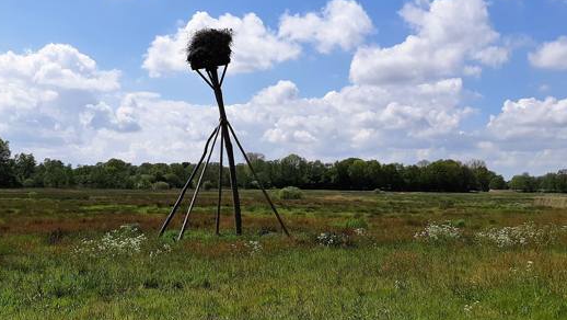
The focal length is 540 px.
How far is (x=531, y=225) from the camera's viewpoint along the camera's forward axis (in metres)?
27.1

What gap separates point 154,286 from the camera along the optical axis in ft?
41.3

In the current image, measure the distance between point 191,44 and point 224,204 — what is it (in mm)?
29724

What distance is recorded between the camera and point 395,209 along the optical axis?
50779 millimetres

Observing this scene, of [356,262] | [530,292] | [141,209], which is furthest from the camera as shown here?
[141,209]

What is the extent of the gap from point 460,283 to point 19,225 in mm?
21703

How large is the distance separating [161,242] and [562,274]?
12463 millimetres

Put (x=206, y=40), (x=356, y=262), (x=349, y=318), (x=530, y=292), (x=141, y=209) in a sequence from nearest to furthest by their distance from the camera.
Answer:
1. (x=349, y=318)
2. (x=530, y=292)
3. (x=356, y=262)
4. (x=206, y=40)
5. (x=141, y=209)

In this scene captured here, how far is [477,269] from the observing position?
46.2 ft

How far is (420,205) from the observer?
61.9m

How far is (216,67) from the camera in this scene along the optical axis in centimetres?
2212

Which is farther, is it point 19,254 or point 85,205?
point 85,205

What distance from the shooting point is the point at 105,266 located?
14.4 metres

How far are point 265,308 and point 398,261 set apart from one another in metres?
6.71

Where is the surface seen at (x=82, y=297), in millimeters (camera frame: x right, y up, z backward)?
(-4273, -2921, -11133)

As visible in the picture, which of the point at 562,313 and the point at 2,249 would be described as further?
the point at 2,249

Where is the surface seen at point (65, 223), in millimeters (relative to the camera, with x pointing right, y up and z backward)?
(-11352, -3274, -27062)

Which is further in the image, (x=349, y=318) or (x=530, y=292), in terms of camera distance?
(x=530, y=292)

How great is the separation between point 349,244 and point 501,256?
545cm

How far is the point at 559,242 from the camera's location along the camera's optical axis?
2035 cm

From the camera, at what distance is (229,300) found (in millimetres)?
10732

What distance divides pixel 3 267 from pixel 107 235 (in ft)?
19.2

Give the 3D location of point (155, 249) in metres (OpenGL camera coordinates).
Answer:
(-4.29, -2.99, -17.75)
